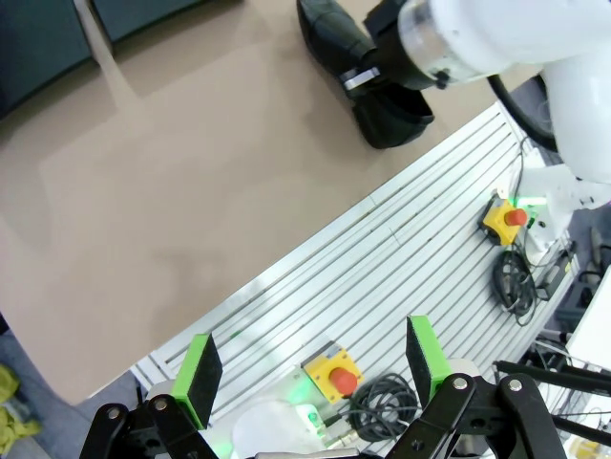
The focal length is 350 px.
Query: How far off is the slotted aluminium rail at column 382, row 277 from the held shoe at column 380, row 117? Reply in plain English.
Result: Looks like 327 mm.
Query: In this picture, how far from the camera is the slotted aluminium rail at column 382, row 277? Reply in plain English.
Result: It's roughly 646 mm from the lens.
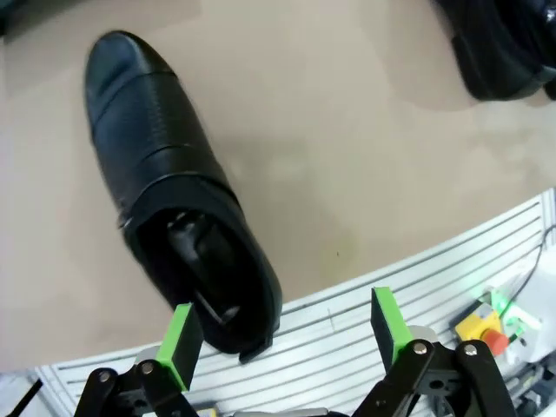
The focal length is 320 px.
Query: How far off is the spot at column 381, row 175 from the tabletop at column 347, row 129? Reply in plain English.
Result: Looks like 53 mm.
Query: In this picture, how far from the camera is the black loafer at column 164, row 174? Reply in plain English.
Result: It's roughly 171 mm from the lens.
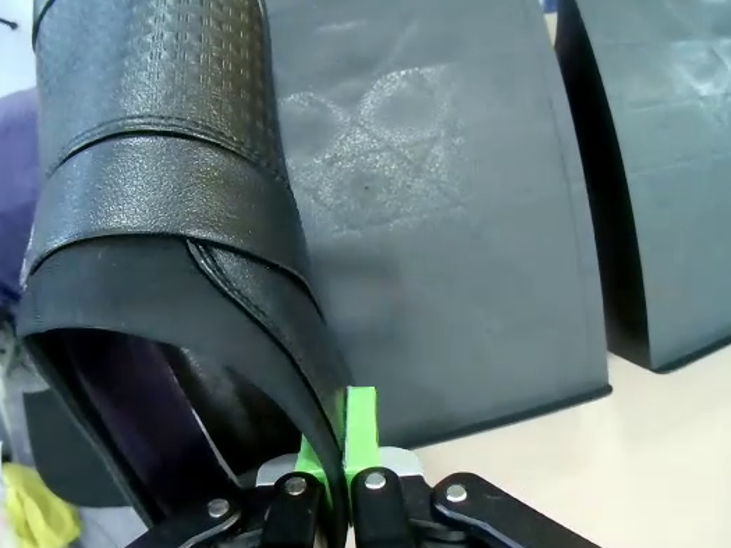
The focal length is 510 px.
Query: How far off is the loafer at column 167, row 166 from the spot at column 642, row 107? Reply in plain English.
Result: Looks like 232 mm.
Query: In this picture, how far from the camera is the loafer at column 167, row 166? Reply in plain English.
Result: It's roughly 96 mm from the lens.
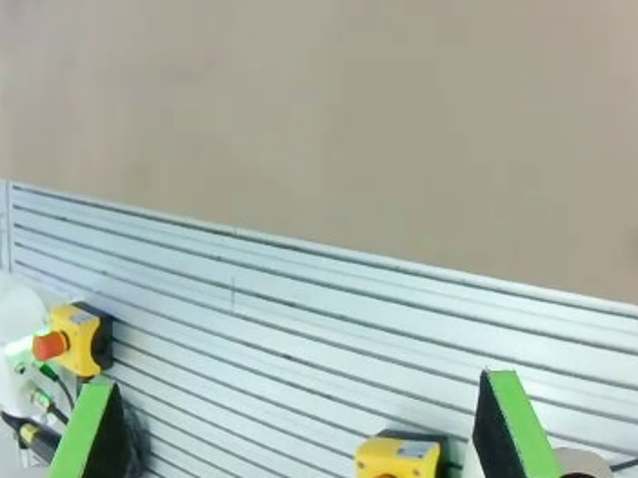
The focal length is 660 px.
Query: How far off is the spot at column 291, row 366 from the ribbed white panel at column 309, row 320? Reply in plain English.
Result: Looks like 62 mm.
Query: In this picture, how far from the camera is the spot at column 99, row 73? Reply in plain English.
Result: It's roughly 592 mm from the lens.
